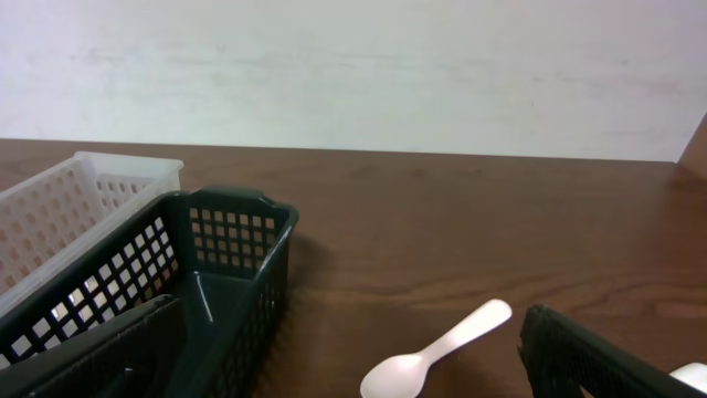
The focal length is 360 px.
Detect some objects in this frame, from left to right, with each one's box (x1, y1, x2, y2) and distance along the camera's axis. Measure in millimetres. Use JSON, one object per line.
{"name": "dark green plastic basket", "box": [0, 187, 298, 397], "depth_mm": 328}
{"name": "white plastic object", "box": [0, 151, 183, 317], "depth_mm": 338}
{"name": "white spoon", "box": [360, 300, 511, 398], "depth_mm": 259}

